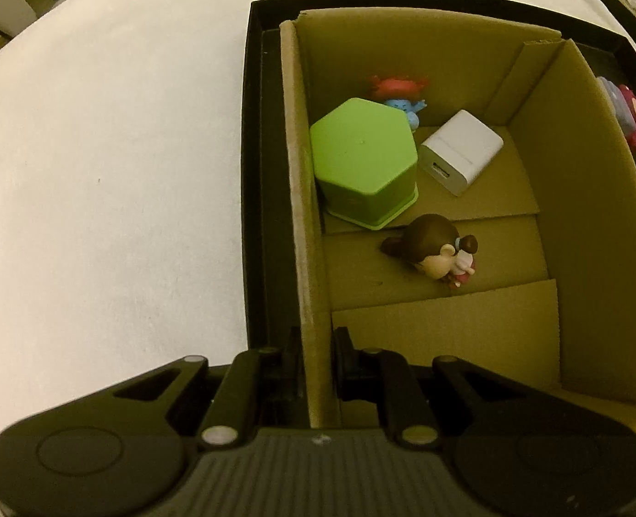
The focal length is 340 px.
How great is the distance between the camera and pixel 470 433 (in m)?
0.05

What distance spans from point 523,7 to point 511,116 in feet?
0.50

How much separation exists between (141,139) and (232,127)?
78 millimetres

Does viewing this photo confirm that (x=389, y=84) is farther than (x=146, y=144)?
No

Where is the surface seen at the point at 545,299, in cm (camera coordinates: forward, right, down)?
(18.0, 14.4, 2.7)

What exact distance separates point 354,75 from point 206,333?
16.8 centimetres

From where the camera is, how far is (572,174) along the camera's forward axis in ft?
0.50

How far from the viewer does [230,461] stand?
1.97 inches

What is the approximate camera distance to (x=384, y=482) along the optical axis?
0.04 meters

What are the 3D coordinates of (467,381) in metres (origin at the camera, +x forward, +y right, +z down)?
(0.077, 0.038, 0.031)

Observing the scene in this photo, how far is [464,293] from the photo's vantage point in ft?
0.61

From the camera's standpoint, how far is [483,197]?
19.6 centimetres

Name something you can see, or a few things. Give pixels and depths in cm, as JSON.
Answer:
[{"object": "red-and-blue figurine", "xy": [399, 92], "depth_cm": 16.3}, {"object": "green hexagonal block", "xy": [364, 161], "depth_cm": 14.4}, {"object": "white charger", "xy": [461, 151], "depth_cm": 18.1}, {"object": "cardboard box", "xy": [300, 205], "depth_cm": 10.7}, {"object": "brown-haired figurine", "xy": [435, 253], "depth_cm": 16.1}]

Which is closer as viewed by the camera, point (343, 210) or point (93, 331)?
point (343, 210)

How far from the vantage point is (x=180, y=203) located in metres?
0.22

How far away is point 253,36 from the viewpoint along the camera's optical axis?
0.23 meters

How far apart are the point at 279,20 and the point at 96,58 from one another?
0.20 meters

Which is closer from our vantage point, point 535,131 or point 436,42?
point 436,42
